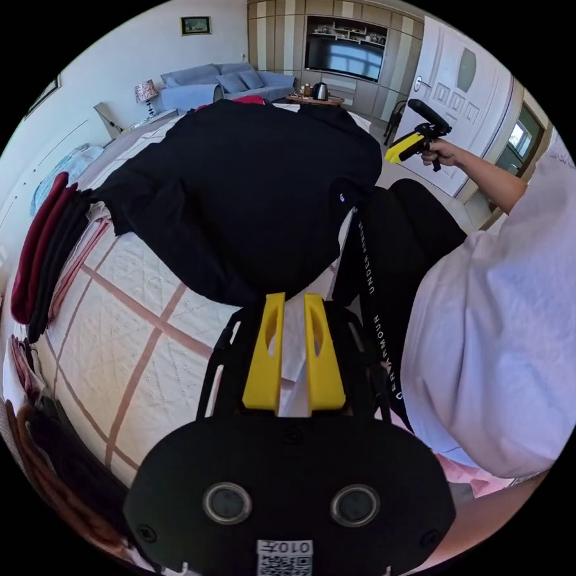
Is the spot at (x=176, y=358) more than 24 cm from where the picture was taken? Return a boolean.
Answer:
false
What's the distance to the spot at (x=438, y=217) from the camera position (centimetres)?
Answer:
33.3
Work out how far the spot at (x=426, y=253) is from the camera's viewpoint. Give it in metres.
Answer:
0.299
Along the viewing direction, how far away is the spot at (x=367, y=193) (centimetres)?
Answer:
41.9
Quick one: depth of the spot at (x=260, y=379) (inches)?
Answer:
2.7
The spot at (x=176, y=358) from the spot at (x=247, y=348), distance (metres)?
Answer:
0.134
